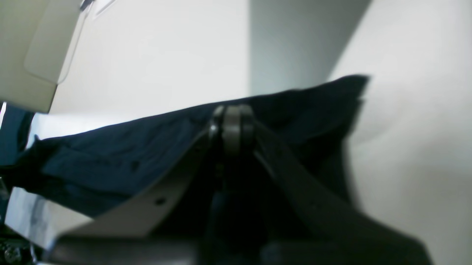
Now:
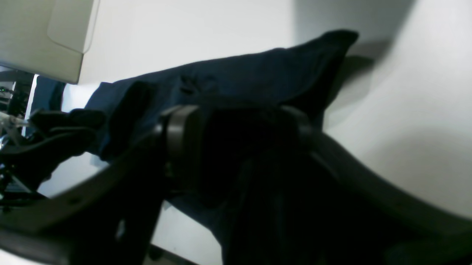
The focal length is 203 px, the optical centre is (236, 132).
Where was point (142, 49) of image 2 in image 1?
[120, 88]
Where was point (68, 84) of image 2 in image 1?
[37, 114]
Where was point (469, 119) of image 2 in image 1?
[361, 166]
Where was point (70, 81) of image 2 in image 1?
[40, 111]
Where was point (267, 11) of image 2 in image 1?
[229, 72]
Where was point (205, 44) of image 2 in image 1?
[178, 92]
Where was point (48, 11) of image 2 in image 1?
[26, 43]
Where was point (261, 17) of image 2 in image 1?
[224, 76]
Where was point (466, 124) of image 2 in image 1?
[359, 170]
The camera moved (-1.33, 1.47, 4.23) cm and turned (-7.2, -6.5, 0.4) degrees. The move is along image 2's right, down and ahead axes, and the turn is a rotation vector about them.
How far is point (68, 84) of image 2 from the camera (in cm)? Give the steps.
Same point in image 1: (37, 114)
Lens distortion: small
With the camera's turn undone = (37, 114) rotated by (7.2, 6.5, -0.4) degrees = (75, 92)
Disparity in y = 92 - 84 = 8 px, too small to triangulate
Depth by eye: about 61.8 cm
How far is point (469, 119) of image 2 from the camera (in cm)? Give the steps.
Same point in image 1: (361, 166)
Lens distortion: too large to triangulate
Depth by eye: about 11.6 cm
